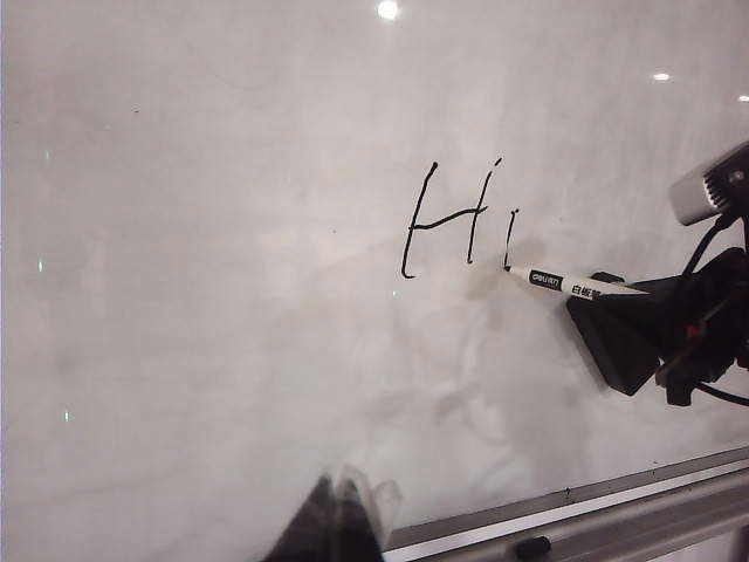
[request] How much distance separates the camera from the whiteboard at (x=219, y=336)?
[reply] roughly 355 millimeters
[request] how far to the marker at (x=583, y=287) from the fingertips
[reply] roughly 326 millimeters
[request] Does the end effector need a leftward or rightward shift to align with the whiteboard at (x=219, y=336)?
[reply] left
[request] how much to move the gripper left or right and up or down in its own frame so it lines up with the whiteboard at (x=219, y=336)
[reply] 103 millimeters to the left, 125 millimeters down
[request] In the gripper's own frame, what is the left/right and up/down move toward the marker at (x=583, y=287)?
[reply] 149 millimeters to the right, 109 millimeters down
